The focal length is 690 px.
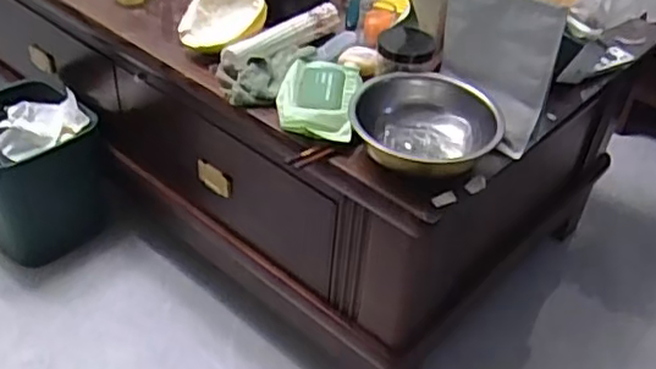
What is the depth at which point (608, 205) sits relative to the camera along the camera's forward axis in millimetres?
1601

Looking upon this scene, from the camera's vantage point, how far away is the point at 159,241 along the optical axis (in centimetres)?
137.8

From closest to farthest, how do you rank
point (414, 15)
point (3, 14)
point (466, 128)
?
1. point (466, 128)
2. point (414, 15)
3. point (3, 14)

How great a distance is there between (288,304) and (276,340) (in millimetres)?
115

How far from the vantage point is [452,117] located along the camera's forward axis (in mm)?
925

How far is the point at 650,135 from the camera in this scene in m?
1.822

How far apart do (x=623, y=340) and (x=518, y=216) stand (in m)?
0.417

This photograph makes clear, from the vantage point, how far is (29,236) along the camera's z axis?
129.7 centimetres

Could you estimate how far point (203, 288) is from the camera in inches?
51.88

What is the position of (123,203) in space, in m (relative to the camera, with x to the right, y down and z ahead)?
(-0.397, 0.037, 1.348)

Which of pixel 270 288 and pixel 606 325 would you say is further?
pixel 606 325

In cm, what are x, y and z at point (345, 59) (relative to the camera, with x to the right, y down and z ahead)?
(2.6, -19.0, 105.0)

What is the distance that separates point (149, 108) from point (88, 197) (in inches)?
9.23

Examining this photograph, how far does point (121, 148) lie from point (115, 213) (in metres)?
0.127

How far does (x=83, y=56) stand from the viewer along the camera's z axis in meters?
1.252

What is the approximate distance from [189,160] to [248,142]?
0.186 m

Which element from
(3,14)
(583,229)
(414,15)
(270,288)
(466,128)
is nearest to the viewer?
(466,128)

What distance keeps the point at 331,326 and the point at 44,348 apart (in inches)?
20.23

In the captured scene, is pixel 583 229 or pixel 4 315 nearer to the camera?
pixel 4 315

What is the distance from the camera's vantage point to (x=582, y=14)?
3.788 ft

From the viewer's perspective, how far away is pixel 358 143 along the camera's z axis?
0.903 meters

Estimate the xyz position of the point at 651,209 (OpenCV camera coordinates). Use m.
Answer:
(0.764, 0.059, 1.619)

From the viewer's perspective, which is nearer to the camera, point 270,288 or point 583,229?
point 270,288
